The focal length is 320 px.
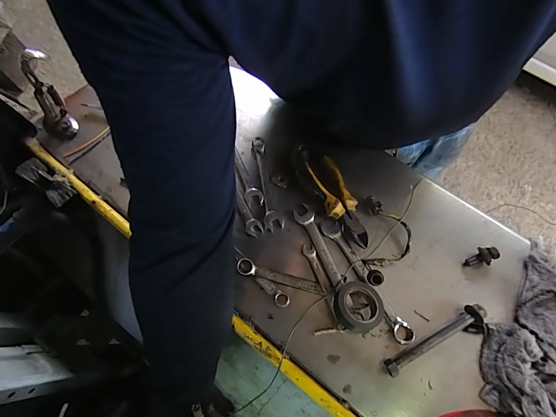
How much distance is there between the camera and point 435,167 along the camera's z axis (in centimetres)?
66.8

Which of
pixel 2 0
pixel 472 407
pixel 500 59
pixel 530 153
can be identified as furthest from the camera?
pixel 2 0

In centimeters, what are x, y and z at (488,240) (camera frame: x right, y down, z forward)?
(28.4, 4.4, 43.7)

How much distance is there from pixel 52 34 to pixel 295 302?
2.09m

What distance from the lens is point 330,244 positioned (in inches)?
17.09

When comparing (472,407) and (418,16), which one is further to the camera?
(472,407)

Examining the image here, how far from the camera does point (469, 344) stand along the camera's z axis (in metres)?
0.39

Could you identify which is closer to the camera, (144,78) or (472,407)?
(144,78)

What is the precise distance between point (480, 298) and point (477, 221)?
10.7cm

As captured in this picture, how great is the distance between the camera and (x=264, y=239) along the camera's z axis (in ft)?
1.43

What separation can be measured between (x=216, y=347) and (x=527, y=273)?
0.41 meters

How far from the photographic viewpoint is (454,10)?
0.23 m

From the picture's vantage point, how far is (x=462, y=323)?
15.15 inches

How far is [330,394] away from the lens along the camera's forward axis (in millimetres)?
369

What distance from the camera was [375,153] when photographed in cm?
49.0

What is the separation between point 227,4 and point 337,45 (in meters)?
0.09

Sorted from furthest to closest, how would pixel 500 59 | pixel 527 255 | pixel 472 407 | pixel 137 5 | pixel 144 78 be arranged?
pixel 527 255
pixel 472 407
pixel 500 59
pixel 144 78
pixel 137 5

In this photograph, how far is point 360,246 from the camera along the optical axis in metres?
0.42

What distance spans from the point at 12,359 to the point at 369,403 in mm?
486

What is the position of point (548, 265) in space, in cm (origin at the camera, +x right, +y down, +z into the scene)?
(35.0, 7.4, 41.8)

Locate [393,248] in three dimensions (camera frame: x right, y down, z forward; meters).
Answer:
(0.155, 0.054, 0.435)

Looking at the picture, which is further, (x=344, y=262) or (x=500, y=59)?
(x=344, y=262)

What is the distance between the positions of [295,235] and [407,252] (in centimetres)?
15.0
